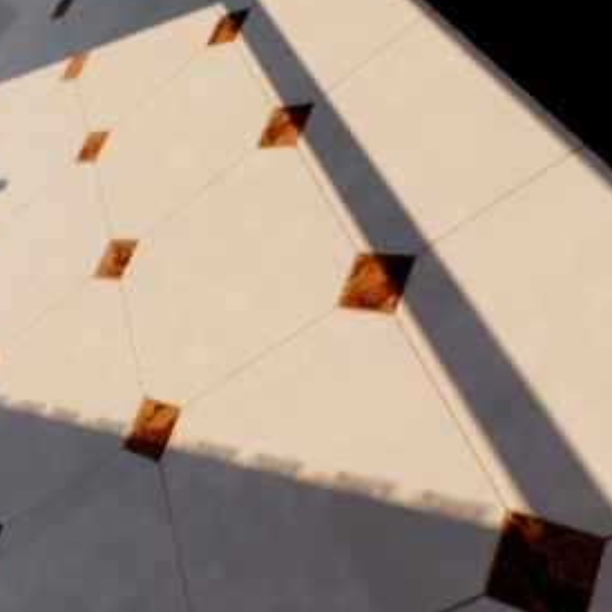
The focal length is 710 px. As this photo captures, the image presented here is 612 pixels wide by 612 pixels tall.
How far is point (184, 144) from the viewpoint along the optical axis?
2.62 meters

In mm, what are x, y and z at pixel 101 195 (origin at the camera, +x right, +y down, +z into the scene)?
(-821, -446, 2757)

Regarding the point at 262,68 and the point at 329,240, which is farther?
the point at 262,68

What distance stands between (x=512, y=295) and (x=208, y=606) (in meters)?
0.98

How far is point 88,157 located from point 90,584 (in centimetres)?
181

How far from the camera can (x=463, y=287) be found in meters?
1.75

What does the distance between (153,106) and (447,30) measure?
1.23m

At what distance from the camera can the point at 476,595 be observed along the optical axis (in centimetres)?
142

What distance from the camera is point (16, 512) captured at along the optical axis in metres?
2.15

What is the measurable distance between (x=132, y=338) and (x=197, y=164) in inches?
27.0

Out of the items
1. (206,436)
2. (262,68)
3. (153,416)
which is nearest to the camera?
(206,436)

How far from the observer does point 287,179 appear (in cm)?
223

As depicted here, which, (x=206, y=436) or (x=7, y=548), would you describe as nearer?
(x=206, y=436)

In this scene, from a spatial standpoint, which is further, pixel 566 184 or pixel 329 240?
pixel 329 240

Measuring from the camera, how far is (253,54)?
265 centimetres

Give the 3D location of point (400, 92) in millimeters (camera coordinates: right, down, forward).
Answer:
(255, -616, 2149)

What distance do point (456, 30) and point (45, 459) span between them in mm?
1787

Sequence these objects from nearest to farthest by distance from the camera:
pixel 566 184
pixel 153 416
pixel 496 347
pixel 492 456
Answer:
pixel 492 456
pixel 496 347
pixel 566 184
pixel 153 416

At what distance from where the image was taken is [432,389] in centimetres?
166

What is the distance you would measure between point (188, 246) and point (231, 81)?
724mm

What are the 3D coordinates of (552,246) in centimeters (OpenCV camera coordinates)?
(51, -13, 169)

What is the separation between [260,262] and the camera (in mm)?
2118

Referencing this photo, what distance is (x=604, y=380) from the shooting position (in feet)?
4.93
